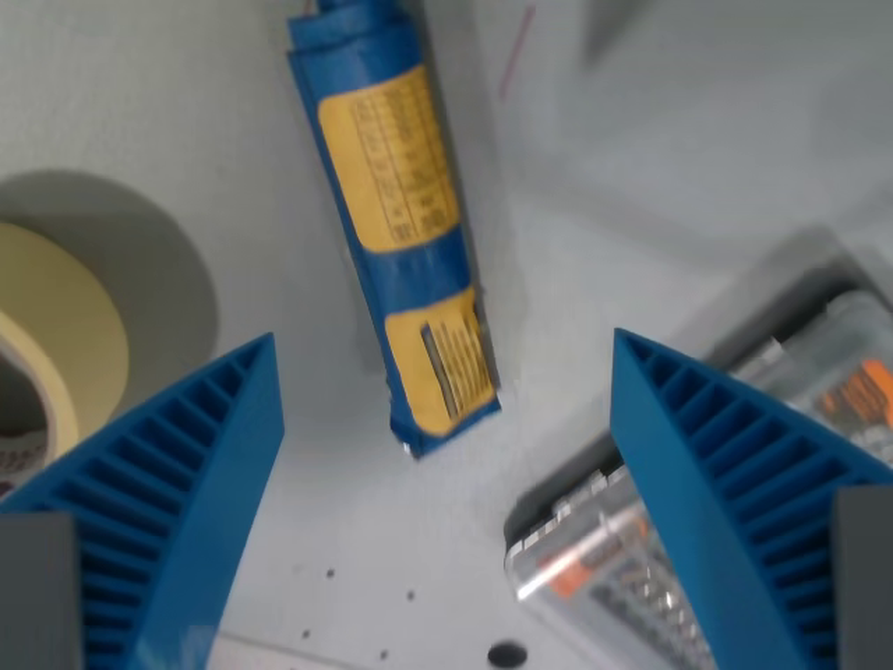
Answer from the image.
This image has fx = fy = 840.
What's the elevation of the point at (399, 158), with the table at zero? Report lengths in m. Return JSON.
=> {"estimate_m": 0.03}
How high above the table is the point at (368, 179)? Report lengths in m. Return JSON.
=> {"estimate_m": 0.03}
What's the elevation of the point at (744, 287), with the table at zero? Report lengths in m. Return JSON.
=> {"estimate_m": 0.00}
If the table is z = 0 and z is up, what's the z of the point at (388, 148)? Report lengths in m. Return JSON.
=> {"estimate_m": 0.03}
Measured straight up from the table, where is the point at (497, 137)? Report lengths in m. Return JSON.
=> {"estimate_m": 0.00}
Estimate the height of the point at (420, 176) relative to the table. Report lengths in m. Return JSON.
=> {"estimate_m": 0.03}
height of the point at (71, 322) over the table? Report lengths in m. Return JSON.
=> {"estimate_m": 0.03}
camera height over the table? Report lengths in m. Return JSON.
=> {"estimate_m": 0.28}
